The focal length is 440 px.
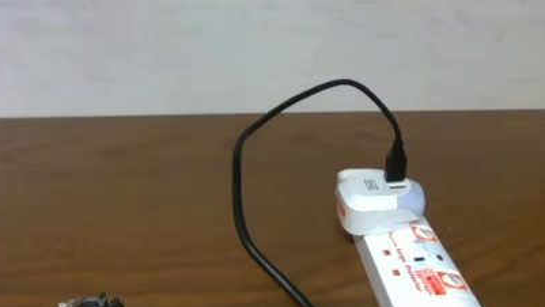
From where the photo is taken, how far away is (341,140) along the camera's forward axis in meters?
0.55

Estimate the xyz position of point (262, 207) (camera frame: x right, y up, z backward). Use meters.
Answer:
(-0.008, -0.051, -0.423)

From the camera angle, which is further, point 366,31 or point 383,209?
point 366,31

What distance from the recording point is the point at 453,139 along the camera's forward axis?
0.56 metres

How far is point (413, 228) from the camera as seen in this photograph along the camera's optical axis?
0.34 metres

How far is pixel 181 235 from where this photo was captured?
38.6cm

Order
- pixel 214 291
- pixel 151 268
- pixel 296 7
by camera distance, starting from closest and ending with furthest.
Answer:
pixel 214 291 < pixel 151 268 < pixel 296 7

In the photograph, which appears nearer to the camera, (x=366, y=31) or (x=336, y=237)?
(x=336, y=237)

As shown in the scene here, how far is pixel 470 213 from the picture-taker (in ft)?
1.35

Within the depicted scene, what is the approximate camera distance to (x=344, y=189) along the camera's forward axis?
0.35 metres

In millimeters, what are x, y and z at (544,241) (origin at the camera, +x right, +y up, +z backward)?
(249, -80, -372)

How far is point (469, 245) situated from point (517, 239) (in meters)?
0.05

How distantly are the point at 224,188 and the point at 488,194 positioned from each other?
0.907 feet

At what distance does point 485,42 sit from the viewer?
60.6 cm

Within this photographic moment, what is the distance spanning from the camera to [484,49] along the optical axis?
0.61 m

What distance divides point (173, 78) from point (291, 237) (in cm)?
30.3

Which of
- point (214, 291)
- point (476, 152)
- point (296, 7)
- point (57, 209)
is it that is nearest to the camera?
point (214, 291)

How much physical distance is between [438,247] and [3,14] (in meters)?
0.53

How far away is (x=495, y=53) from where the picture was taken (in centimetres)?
61.4

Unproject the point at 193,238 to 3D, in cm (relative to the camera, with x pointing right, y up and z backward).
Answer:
(-6.6, -7.2, -38.2)

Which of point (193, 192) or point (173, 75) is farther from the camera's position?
point (173, 75)

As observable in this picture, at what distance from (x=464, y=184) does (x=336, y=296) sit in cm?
22.7

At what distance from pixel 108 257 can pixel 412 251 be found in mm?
239
